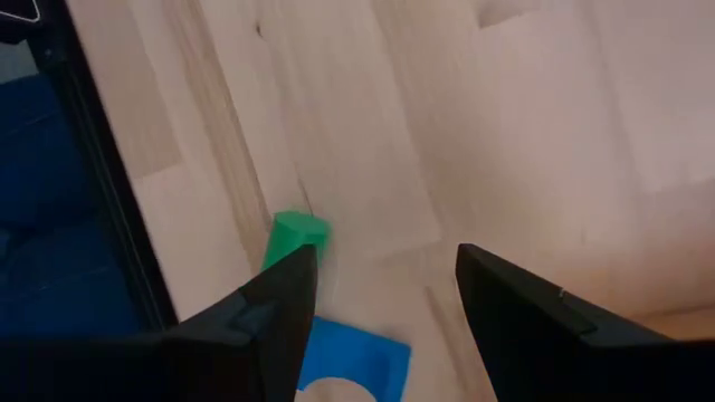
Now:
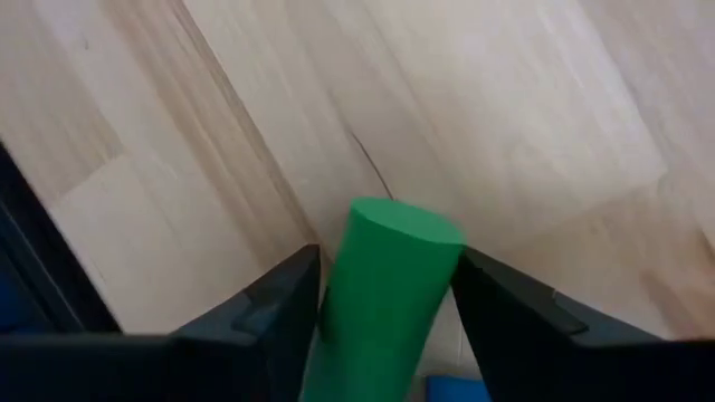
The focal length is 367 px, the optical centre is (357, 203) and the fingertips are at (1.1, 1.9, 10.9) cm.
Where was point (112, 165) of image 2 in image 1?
[174, 168]
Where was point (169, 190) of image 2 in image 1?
[204, 194]
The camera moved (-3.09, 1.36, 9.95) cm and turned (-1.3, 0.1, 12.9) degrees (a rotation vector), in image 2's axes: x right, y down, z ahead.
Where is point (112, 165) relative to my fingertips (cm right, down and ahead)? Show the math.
Same point in image 1: (174, 168)
Lens distortion: small
Without the rotation = (174, 168) rotated by (1.3, -0.1, -12.9) degrees = (169, 202)
Shift in x = 169 - 112 = 57 px
Pixels from centre = 169 - 357 = -188 px
Depth = (focal length * move right - pixels from centre * move ahead) / shift = (367 * (-3.09) - (-188) * 9.95) / 57 = (-1134.03 - (-1870.6)) / 57 = 736.57 / 57 = 12.9 cm
Right of the camera = (x - centre x) * depth / focal length = (112 - 357) * 12.9 / 367 = -8.6 cm
Down from the camera = (y - centre y) * depth / focal length = (165 - 203) * 12.9 / 367 = -1.3 cm
From the fingertips = (right, down, depth) - fingertips = (-8.6, -1.3, 12.9) - (1.1, 1.9, 10.9) = (-9.7, -3.2, 2.0) cm
Between the fingers? no
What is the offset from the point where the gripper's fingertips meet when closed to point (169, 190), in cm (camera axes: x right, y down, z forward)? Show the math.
Same point in image 1: (204, 194)
Lens distortion: small
Without the rotation = (204, 194) rotated by (1.3, -0.1, -12.9) degrees = (204, 220)
Shift in x = 204 - 169 = 35 px
Pixels from centre = 204 - 357 = -153 px
Depth = (focal length * move right - pixels from centre * move ahead) / shift = (367 * (-3.09) - (-153) * 9.95) / 35 = (-1134.03 - (-1522.35)) / 35 = 388.32 / 35 = 11.1 cm
Right of the camera = (x - centre x) * depth / focal length = (169 - 357) * 11.1 / 367 = -5.7 cm
Down from the camera = (y - centre y) * depth / focal length = (190 - 203) * 11.1 / 367 = -0.4 cm
From the fingertips = (right, down, depth) - fingertips = (-5.7, -0.4, 11.1) - (1.1, 1.9, 10.9) = (-6.8, -2.3, 0.2) cm
Between the fingers? no
